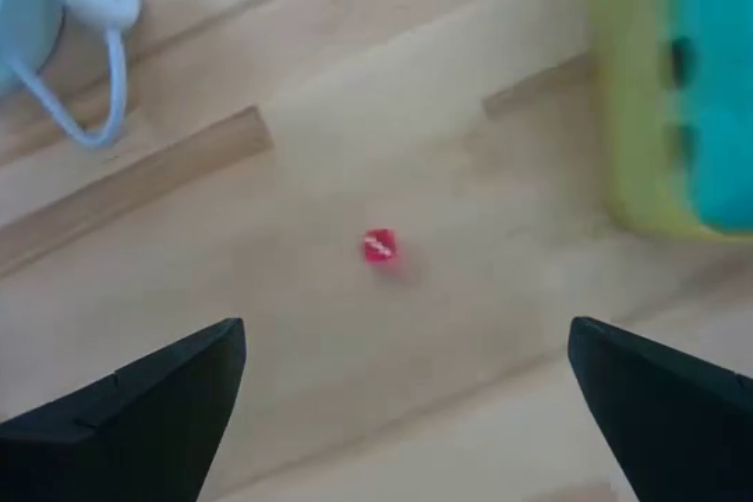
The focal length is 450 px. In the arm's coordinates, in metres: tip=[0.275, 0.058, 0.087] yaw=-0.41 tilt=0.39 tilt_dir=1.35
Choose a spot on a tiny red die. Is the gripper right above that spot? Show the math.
Tiny red die: at (379, 250)
Spot straight below the gripper: (409, 302)
Offset right in the picture ≈ -0.013 m
Offset up in the picture ≈ 0.024 m
Picture right, in the arm's axes = (cos(yaw), sin(yaw)) = (cos(-0.41), sin(-0.41)) = (0.917, -0.399)
Picture up, in the arm's axes = (-sin(yaw), cos(yaw)) = (0.399, 0.917)
Move = offset right · picture right + offset up · picture up = -0.013 · (0.917, -0.399) + 0.024 · (0.399, 0.917) = (-0.002, 0.027) m
New position = tip + move = (0.275, 0.058) + (-0.002, 0.027) = (0.273, 0.085) m
Length of the move = √((-0.002)² + 0.027²) = 0.027 m
Lined up (within 0.02 m)? 0.027 ≥ 0.02, so no
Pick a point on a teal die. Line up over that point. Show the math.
Teal die: at (743, 113)
Spot straight below the gripper: (409, 302)
Offset right in the picture ≈ 0.091 m
Offset up in the picture ≈ 0.057 m
Picture right, in the arm's axes = (cos(yaw), sin(yaw)) = (cos(-0.41), sin(-0.41)) = (0.917, -0.399)
Picture up, in the arm's axes = (-sin(yaw), cos(yaw)) = (0.399, 0.917)
Move = offset right · picture right + offset up · picture up = 0.091 · (0.917, -0.399) + 0.057 · (0.399, 0.917) = (0.106, 0.016) m
New position = tip + move = (0.275, 0.058) + (0.106, 0.016) = (0.381, 0.074) m
Length of the move = √(0.106² + 0.016²) = 0.107 m
Lined up already (within 0.02 m)? 0.107 ≥ 0.02, so no
